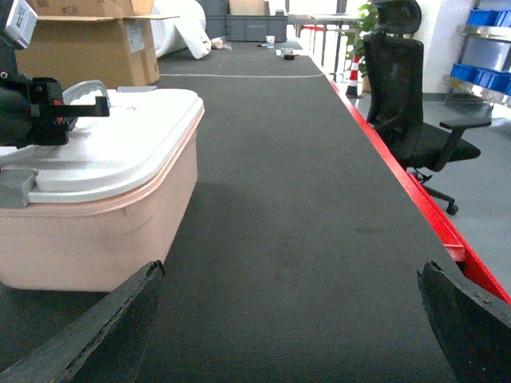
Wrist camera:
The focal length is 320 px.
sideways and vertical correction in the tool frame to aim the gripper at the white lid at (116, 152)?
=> You'd move 15.7 cm to the left and 4.8 cm down.
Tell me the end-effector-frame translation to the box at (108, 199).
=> In the tool frame, the offset from the fingertips to the box at (108, 199) is 13.9 cm to the left, 6.4 cm down and 15.4 cm forward.
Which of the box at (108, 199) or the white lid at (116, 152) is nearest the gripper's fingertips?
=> I'd say the box.
